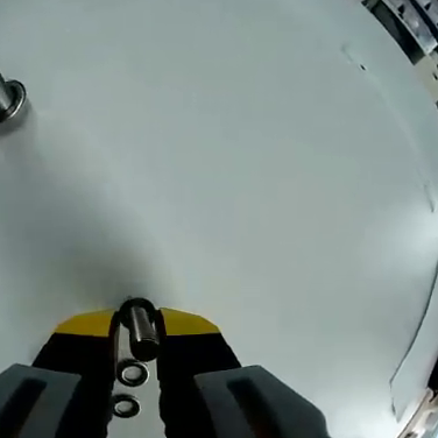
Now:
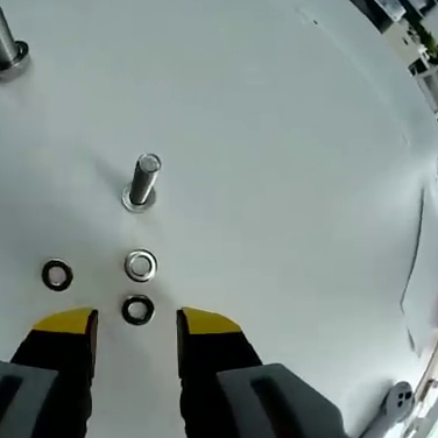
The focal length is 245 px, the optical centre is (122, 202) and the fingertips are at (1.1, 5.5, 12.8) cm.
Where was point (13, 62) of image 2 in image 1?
[8, 111]
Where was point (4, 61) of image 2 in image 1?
out of view
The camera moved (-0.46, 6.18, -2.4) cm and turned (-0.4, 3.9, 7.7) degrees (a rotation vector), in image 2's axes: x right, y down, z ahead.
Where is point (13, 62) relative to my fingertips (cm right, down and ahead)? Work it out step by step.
In image 1: (8, 111)
Lens distortion: too large to triangulate
Depth: about 15.6 cm
Right of the camera: about -8.6 cm
Down from the camera: about -11.0 cm
From the fingertips = (right, down, depth) - fingertips = (-8.6, -11.0, 15.6) - (1.1, 5.5, 12.8) = (-9.7, -16.5, 2.8) cm
Between the fingers? no
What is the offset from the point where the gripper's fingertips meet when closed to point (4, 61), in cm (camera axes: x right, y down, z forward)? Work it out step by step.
In image 1: out of view, so can't triangulate
Depth: about 15.2 cm
Right of the camera: about -9.2 cm
Down from the camera: about -11.0 cm
From the fingertips = (right, down, depth) - fingertips = (-9.2, -11.0, 15.2) - (1.1, 5.5, 12.8) = (-10.3, -16.5, 2.4) cm
Between the fingers? no
